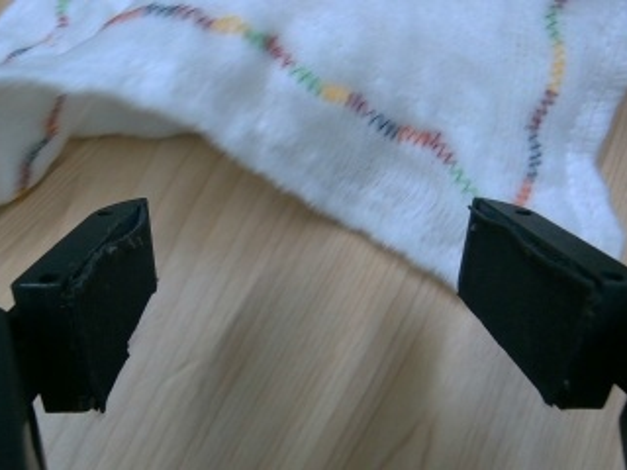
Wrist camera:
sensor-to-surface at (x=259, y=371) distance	11.9 cm.
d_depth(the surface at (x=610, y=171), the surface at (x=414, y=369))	2.4 cm.
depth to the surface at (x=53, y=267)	6.8 cm.
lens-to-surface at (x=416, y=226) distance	13.4 cm.
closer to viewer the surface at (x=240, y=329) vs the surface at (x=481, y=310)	The surface at (x=481, y=310).
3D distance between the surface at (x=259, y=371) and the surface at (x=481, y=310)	6.0 cm.
